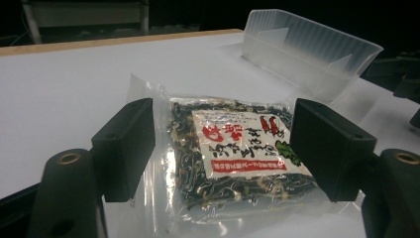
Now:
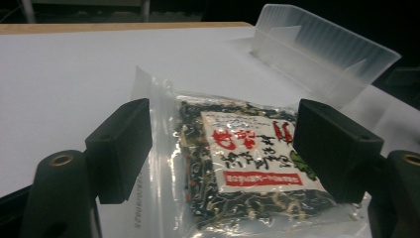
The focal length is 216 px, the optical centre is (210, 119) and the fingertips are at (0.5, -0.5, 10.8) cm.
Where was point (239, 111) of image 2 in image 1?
[228, 108]
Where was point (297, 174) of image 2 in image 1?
[282, 160]
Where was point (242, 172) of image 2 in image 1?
[228, 160]
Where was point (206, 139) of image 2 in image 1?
[196, 133]
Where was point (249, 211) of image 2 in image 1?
[235, 193]
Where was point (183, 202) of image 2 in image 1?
[174, 187]
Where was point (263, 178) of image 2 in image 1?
[249, 164]
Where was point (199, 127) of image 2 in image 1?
[190, 124]
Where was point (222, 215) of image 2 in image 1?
[210, 197]
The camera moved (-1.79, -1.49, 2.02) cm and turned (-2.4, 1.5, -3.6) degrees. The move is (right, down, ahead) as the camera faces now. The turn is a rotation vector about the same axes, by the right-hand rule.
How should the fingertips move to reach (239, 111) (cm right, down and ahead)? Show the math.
Same point in image 1: (228, 108)
Lens distortion: small
With the camera's turn undone = (228, 108) rotated by (2.4, -1.5, 3.6) degrees = (223, 100)
Shift in x = 223 - 239 = -16 px
Pixels from centre = 223 - 210 = 13 px
Depth = (focal length * move right - pixels from centre * move ahead) / shift = (216 * (-1.79) - 13 * 2.02) / (-16) = (-386.64 - 26.26) / (-16) = -412.9 / (-16) = 25.8 cm
Right of the camera = (x - centre x) * depth / focal length = (239 - 210) * 25.8 / 216 = 3.5 cm
Down from the camera = (y - centre y) * depth / focal length = (111 - 119) * 25.8 / 216 = -1.0 cm
Offset = (right, down, depth) - fingertips = (3.5, -1.0, 25.8) - (0.5, -0.5, 10.8) = (3.0, -0.5, 15.0) cm
Would the fingertips close on that exact spot? no
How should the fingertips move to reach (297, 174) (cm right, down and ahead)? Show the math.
Same point in image 1: (282, 160)
Lens distortion: small
With the camera's turn undone = (282, 160) rotated by (2.4, -1.5, 3.6) degrees = (273, 155)
Shift in x = 273 - 297 = -24 px
Pixels from centre = 273 - 210 = 63 px
Depth = (focal length * move right - pixels from centre * move ahead) / shift = (216 * (-1.79) - 63 * 2.02) / (-24) = (-386.64 - 127.26) / (-24) = -513.9 / (-24) = 21.4 cm
Right of the camera = (x - centre x) * depth / focal length = (297 - 210) * 21.4 / 216 = 8.6 cm
Down from the camera = (y - centre y) * depth / focal length = (174 - 119) * 21.4 / 216 = 5.4 cm
Offset = (right, down, depth) - fingertips = (8.6, 5.4, 21.4) - (0.5, -0.5, 10.8) = (8.1, 5.9, 10.6) cm
Would the fingertips close on that exact spot? no
